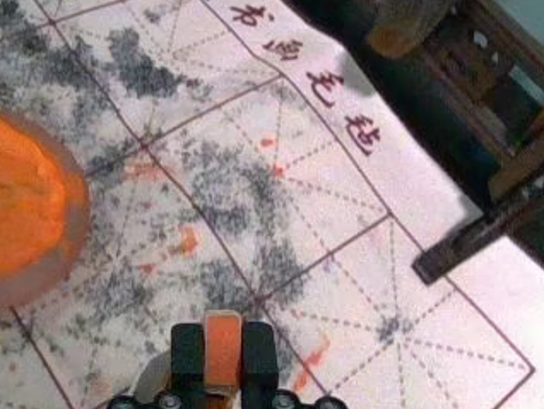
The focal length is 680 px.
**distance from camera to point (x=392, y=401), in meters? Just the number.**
0.322

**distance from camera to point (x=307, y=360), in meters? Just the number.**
0.319

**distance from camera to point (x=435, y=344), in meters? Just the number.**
0.344

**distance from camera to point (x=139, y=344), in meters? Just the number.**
0.295

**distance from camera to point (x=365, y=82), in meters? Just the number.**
0.414

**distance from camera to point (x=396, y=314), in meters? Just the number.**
0.346

